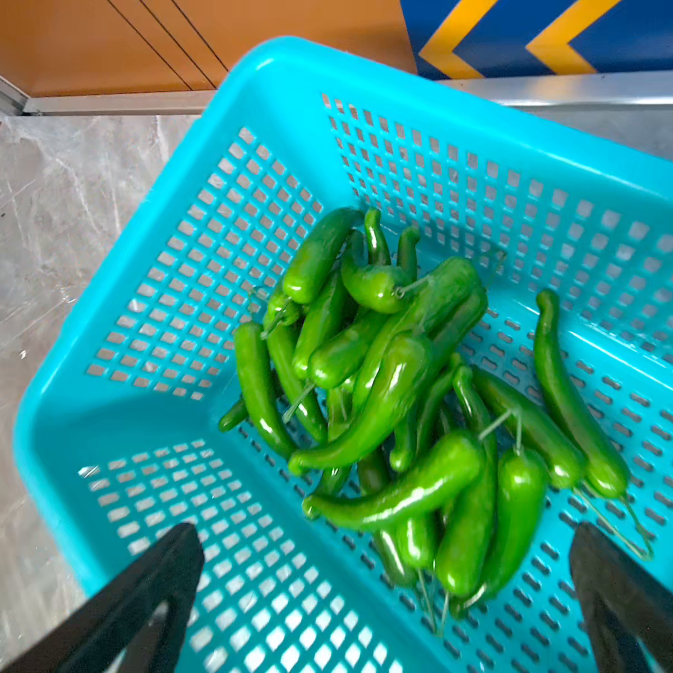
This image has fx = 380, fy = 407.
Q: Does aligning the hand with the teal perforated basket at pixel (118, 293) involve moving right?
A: no
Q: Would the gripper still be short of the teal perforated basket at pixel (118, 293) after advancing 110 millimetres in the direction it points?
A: yes
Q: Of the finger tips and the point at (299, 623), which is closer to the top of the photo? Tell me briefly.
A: The finger tips are closer to the top edge than the point at (299, 623).
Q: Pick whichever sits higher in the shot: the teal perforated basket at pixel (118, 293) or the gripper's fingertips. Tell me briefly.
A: In the shot, the teal perforated basket at pixel (118, 293) appears higher than the gripper's fingertips.
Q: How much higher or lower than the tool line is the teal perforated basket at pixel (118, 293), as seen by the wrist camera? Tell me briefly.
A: 9 millimetres up.
